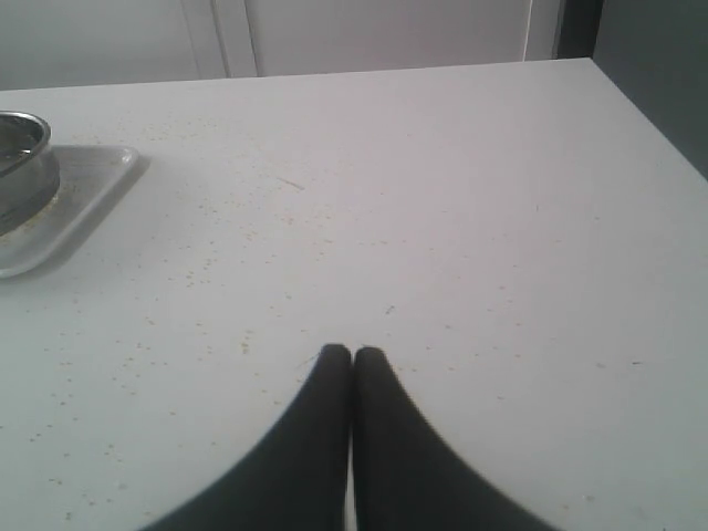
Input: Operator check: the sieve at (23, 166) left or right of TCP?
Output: left
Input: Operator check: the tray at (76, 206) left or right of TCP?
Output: left
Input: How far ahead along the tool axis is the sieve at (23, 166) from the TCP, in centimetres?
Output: 32.9 cm
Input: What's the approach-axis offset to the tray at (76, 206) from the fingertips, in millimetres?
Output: 353 mm
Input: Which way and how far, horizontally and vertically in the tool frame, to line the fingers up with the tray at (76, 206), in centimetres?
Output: 23.2 cm to the left / 6.5 cm down
